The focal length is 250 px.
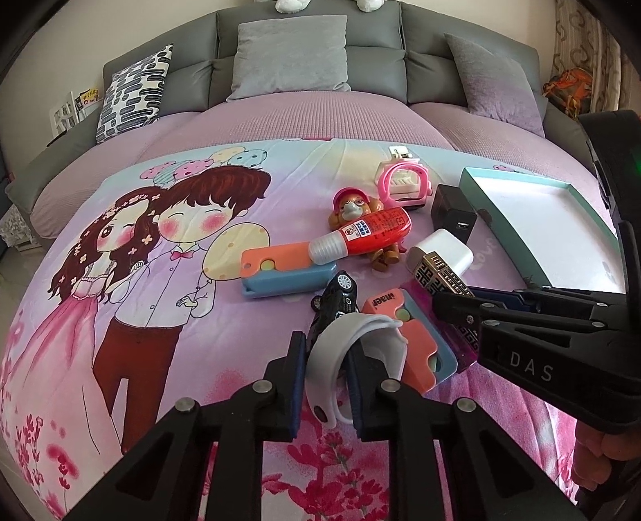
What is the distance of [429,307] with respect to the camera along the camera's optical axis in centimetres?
16.1

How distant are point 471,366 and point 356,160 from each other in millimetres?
275

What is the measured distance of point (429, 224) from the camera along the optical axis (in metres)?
0.23

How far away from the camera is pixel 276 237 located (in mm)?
221

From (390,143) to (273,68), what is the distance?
1.833 feet

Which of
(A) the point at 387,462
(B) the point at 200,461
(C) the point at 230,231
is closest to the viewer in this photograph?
(B) the point at 200,461

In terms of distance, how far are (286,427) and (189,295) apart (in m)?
0.15

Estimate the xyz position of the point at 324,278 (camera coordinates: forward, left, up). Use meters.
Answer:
(0.175, -0.003, -0.013)

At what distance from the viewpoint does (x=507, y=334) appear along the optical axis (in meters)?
0.08

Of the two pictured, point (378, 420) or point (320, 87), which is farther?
point (320, 87)

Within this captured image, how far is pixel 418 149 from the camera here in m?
0.35

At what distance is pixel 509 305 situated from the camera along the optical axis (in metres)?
0.12

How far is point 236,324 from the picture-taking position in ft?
0.54

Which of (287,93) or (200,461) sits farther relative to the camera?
(287,93)

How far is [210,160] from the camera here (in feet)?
1.10

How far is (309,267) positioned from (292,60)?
0.79m

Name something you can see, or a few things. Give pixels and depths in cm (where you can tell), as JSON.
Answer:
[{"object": "white curved band", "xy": [328, 346]}, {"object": "cartoon bedsheet", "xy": [139, 279], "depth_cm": 19.2}]

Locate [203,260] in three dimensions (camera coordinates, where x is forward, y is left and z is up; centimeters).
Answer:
(20.7, 10.4, 0.1)
